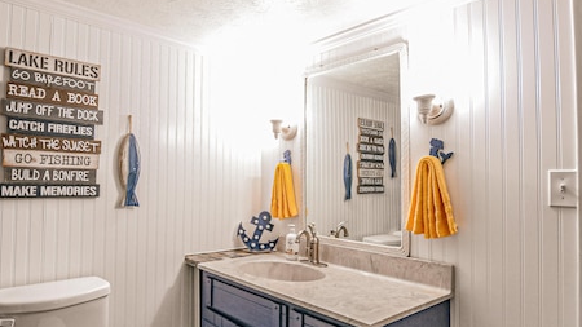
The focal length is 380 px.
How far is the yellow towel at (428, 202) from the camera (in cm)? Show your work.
Edges: (424, 156), (442, 238)
Actual size: about 38.3 cm
Size in pixels = sqrt((442 - 424)^2 + (238 - 156)^2) = 84 px
Depth = focal length * actual size / size in pixels = 380 * 38.3 / 84 = 173.3 cm
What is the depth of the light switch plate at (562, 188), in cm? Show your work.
Edges: (562, 169), (562, 208)
Actual size: about 14.4 cm
Size in pixels = 208 - 169 = 39 px
Depth = focal length * actual size / size in pixels = 380 * 14.4 / 39 = 140.3 cm
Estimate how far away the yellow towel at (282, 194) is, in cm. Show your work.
Edges: (280, 161), (288, 219)
Actual size: about 38.4 cm
Size in pixels = sqrt((288 - 280)^2 + (219 - 161)^2) = 59 px
Depth = focal length * actual size / size in pixels = 380 * 38.4 / 59 = 247.3 cm
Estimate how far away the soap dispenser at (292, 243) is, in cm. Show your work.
Edges: (292, 223), (292, 258)
Actual size: about 21.5 cm
Size in pixels = 258 - 223 = 35 px
Depth = focal length * actual size / size in pixels = 380 * 21.5 / 35 = 233.4 cm
